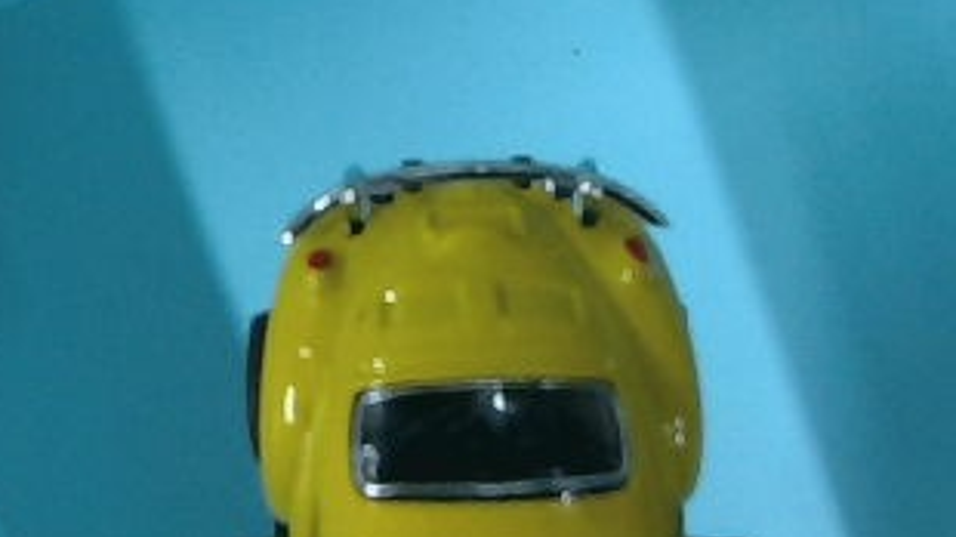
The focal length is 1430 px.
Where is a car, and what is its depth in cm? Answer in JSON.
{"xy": [473, 359], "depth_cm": 13.6}
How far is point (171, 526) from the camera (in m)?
0.286
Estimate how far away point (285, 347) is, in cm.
15.1
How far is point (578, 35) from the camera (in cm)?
27.2
